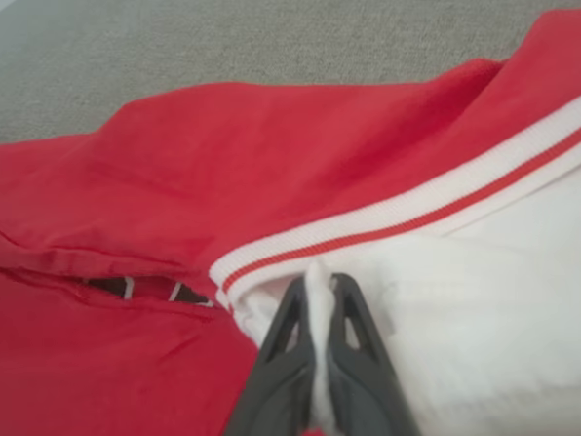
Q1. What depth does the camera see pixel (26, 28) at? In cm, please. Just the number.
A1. 31.9

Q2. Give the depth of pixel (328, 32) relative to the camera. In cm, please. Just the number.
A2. 19.1

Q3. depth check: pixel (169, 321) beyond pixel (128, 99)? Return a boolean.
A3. False

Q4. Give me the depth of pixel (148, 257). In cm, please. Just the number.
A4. 13.8

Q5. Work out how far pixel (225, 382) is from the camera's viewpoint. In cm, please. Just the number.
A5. 11.9

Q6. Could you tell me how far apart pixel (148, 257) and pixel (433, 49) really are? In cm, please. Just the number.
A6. 11.4

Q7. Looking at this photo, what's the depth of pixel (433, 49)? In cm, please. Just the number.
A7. 16.1

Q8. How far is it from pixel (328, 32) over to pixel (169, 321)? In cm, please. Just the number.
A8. 12.6

